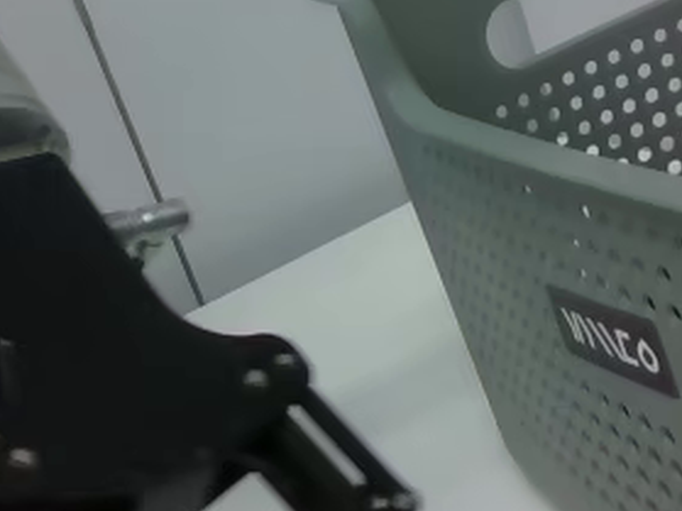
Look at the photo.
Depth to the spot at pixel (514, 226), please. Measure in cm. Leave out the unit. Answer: 42.9
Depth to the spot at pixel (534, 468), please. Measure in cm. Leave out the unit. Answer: 52.9
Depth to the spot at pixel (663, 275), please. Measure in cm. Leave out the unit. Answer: 35.5
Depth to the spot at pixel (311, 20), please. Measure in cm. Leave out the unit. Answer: 89.6
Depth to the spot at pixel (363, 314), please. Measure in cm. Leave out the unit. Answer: 76.6
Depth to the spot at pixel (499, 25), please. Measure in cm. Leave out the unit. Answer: 92.3
